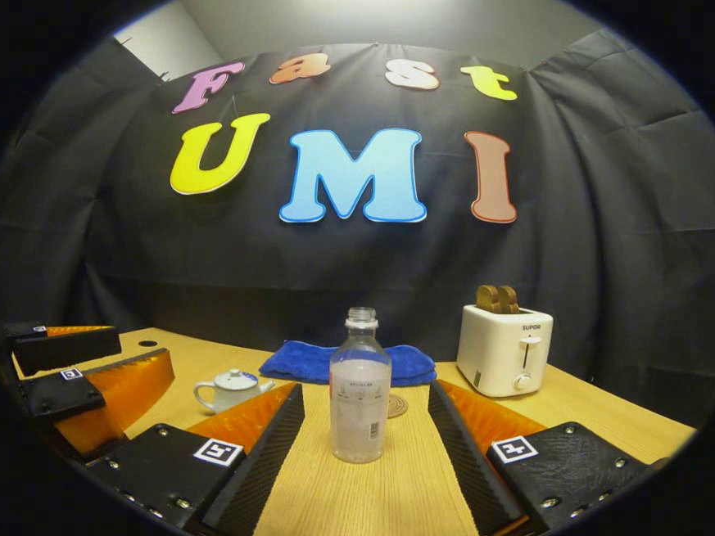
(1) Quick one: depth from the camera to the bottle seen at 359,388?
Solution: The bottle seen at 359,388 sits about 20.1 cm away.
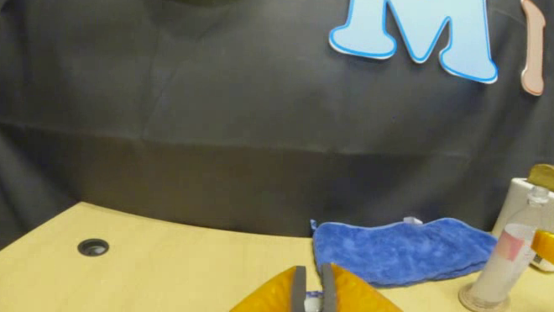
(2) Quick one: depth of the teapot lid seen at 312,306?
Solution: The teapot lid seen at 312,306 sits about 9.7 cm away.
